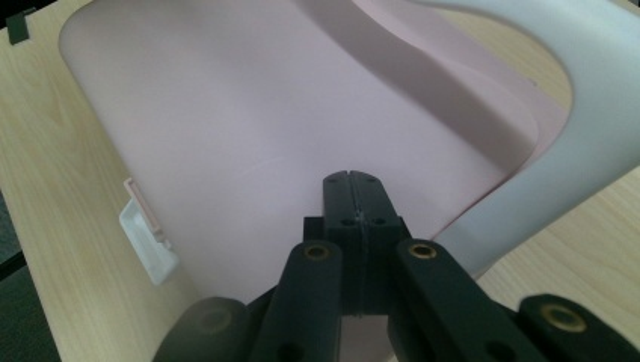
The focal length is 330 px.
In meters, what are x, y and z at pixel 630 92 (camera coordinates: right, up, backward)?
(0.059, 0.017, -0.062)

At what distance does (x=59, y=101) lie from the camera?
13.17 inches

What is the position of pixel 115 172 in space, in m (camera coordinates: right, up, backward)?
(-0.187, 0.007, -0.300)

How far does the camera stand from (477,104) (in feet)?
0.391

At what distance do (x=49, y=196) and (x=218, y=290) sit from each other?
0.935 feet

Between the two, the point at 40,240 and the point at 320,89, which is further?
the point at 40,240

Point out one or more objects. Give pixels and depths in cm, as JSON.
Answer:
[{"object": "pink lid", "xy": [227, 113], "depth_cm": 14.9}]

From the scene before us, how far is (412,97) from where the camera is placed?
0.134m

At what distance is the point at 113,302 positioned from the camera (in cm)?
25.8

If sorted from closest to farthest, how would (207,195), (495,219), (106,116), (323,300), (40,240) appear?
(323,300), (495,219), (207,195), (106,116), (40,240)

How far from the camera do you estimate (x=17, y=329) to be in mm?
321

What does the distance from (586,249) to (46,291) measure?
1.396 feet

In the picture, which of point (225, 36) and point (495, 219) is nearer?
point (495, 219)

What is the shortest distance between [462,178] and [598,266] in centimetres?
21.4

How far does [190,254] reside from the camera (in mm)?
119

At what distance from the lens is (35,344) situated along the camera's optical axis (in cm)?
31.7

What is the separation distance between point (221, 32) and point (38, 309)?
34.8cm

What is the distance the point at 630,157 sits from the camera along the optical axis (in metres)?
0.069
